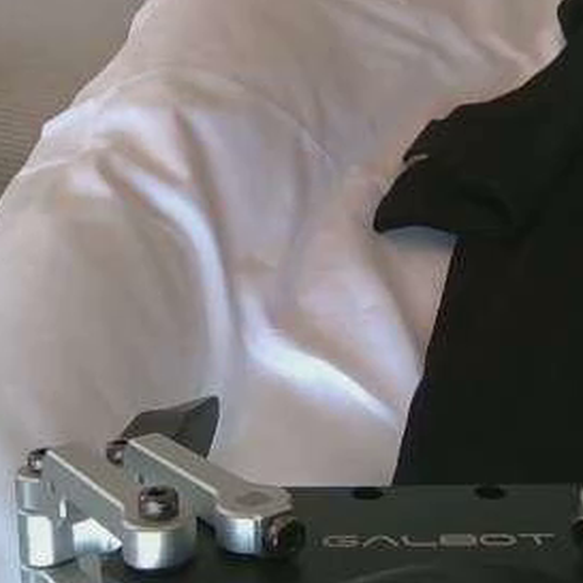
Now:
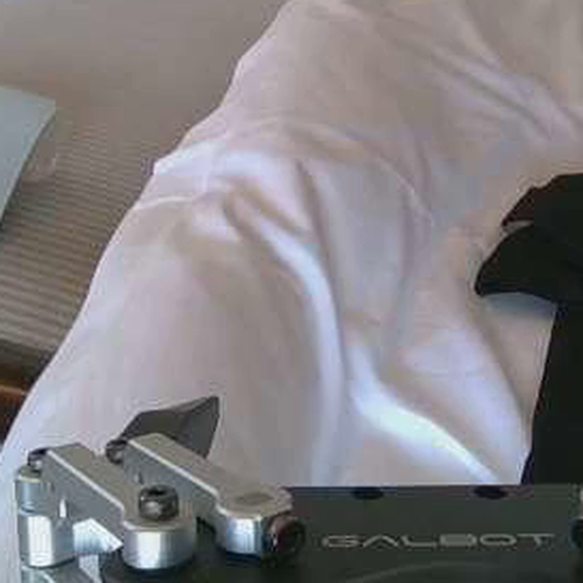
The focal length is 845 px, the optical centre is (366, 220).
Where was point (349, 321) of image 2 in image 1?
[239, 268]
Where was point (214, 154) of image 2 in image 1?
[97, 112]
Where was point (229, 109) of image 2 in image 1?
[116, 65]
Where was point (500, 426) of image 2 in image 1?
[395, 360]
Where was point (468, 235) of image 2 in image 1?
[367, 173]
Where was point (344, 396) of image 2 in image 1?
[235, 344]
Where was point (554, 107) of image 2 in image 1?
[462, 39]
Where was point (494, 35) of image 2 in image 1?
out of view
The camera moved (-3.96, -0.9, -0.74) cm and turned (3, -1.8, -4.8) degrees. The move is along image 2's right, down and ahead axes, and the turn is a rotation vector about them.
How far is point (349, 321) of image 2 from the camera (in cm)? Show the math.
Match in image 1: (239, 268)
Lens distortion: small
Corrected for the turn = (239, 268) rotated by (-3, 1.8, 4.8) degrees = (260, 303)
Disparity in x = 260 - 349 = -89 px
Pixels from centre = 260 - 366 = -106 px
Depth = (focal length * move right - pixels from centre * move ahead) / disparity = (845 * (-3.96) - (-106) * (-0.74)) / (-89) = (-3346.2 - 78.44) / (-89) = -3424.64 / (-89) = 38.5 cm
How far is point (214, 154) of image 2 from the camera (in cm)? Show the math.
Match in image 1: (97, 112)
Lens distortion: small
Corrected for the turn = (97, 112) rotated by (-3, 1.8, 4.8) degrees = (135, 137)
Disparity in x = 135 - 214 = -79 px
Pixels from centre = 135 - 366 = -231 px
Depth = (focal length * move right - pixels from centre * move ahead) / disparity = (845 * (-3.96) - (-231) * (-0.74)) / (-79) = (-3346.2 - 170.94) / (-79) = -3517.14 / (-79) = 44.5 cm
